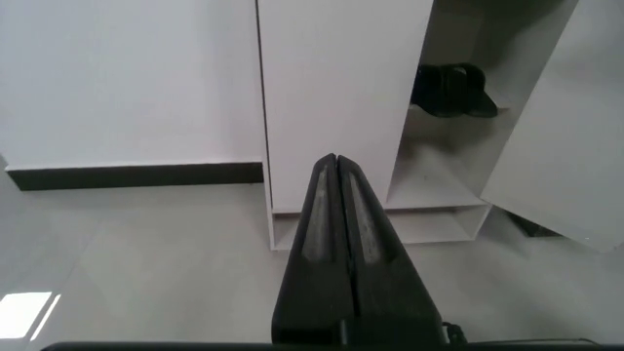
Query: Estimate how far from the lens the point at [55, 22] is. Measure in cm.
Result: 73.4 centimetres
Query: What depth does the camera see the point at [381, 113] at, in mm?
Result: 617 millimetres
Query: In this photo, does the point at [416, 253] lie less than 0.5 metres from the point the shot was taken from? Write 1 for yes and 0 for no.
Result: 0
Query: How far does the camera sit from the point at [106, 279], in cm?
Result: 79.0 centimetres
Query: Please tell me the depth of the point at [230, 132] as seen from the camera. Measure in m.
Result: 0.983 metres
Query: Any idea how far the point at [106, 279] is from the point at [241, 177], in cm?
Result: 48.5 centimetres
